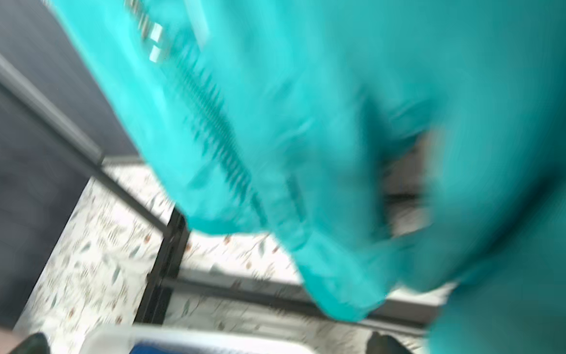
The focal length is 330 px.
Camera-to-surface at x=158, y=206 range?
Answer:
67.1 cm
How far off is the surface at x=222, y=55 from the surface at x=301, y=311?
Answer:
37.9 cm
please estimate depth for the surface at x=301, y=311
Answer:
46.0 cm
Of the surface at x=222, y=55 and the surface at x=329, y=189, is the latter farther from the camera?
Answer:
yep
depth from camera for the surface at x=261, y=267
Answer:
53.7 cm
